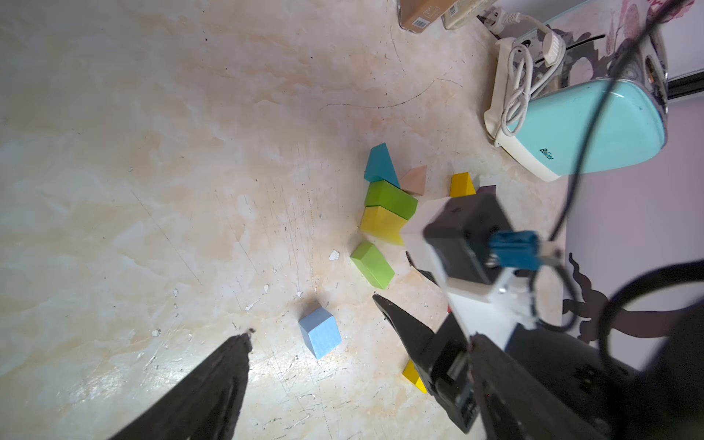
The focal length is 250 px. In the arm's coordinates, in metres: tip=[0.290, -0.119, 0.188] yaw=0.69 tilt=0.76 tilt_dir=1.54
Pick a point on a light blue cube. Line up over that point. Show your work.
Light blue cube: pixel (320, 337)
Where the gripper would land: (260, 277)
Offset right in the picture ≈ 0.052 m
Offset up in the picture ≈ -0.056 m
Picture right, in the arm's axes = (cos(yaw), sin(yaw)) = (cos(0.69), sin(0.69)) = (0.771, 0.637)
Picture up, in the arm's axes = (-sin(yaw), cos(yaw)) = (-0.637, 0.771)
Move = offset right × picture right + offset up × picture up = 0.052 × (0.771, 0.637) + (-0.056) × (-0.637, 0.771) = (0.076, -0.010) m
New position = tip + move = (0.290, -0.119) + (0.076, -0.010) = (0.366, -0.129) m
Length of the move = √(0.076² + (-0.010)²) = 0.077 m
Lined up before the move (within 0.02 m)? 0.077 ≥ 0.02, so no
